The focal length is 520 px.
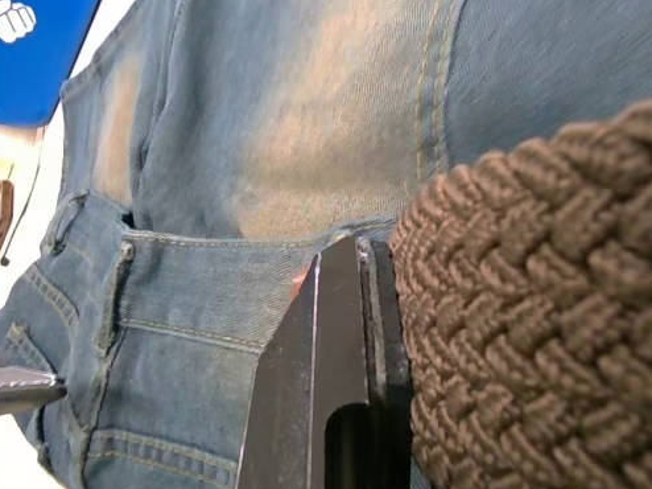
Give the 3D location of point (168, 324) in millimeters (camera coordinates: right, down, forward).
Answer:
(-73, 37, 243)

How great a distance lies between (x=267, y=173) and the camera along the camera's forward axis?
0.23m

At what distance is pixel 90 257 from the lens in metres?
0.35

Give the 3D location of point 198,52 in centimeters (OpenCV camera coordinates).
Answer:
(-7.6, -11.5, 31.5)

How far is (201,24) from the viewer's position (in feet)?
1.04

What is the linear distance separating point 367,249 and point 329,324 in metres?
0.02

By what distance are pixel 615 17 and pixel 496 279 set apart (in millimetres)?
100

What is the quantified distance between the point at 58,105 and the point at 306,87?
0.54m

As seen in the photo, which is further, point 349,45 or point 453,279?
point 349,45

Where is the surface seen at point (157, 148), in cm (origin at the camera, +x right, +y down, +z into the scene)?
(-10.0, -5.7, 31.4)

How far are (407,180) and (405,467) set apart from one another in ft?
0.41

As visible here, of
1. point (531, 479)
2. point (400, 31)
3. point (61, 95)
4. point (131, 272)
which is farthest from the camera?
point (61, 95)

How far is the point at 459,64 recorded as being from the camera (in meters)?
0.16

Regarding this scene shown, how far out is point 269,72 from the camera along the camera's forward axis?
257mm

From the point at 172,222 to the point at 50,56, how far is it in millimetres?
445

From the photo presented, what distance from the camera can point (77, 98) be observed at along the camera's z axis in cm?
55.8

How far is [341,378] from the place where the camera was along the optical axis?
0.199 feet

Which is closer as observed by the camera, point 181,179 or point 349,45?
point 349,45

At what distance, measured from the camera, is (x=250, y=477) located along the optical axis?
61 mm

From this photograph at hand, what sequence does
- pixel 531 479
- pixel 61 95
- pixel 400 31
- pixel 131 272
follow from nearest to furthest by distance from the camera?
pixel 531 479 < pixel 400 31 < pixel 131 272 < pixel 61 95

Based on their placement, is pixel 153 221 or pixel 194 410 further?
pixel 153 221

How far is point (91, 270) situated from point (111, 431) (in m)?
0.12

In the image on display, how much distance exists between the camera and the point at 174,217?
11.12 inches
